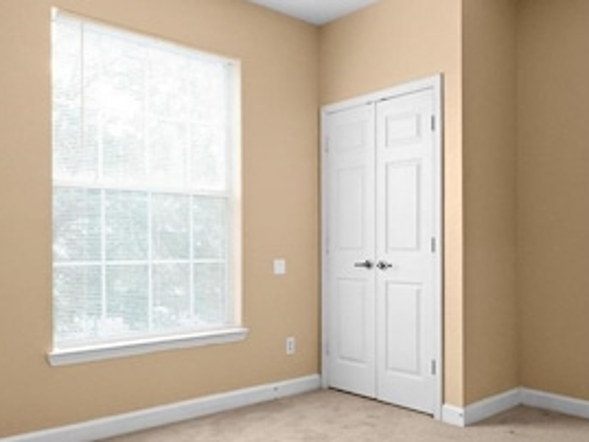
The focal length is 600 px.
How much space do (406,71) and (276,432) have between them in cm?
251

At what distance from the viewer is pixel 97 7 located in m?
3.56

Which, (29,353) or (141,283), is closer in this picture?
(29,353)

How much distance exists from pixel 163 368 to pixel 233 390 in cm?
59

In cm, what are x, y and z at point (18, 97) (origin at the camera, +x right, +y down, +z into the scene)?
(-146, -64, 322)

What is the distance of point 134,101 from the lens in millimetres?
3792

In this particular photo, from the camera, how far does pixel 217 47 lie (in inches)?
163

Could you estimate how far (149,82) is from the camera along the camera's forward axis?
3.87 metres

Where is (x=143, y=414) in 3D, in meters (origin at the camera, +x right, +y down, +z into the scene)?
(-0.91, 1.17, 3.57)

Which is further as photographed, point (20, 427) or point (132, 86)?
point (132, 86)

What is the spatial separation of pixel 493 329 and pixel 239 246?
5.93 feet

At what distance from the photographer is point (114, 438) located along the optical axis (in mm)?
3395

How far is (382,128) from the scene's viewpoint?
14.2ft

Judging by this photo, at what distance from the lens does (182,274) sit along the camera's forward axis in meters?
3.97

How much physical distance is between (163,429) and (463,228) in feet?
7.29

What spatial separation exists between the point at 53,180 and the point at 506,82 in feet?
9.89

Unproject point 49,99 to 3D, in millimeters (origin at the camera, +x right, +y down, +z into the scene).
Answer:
(-1342, -655, 3333)

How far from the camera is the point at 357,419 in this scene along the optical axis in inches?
150

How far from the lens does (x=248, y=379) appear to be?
4.17 metres

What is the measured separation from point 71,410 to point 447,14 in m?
3.30

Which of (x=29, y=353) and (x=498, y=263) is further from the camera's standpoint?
(x=498, y=263)
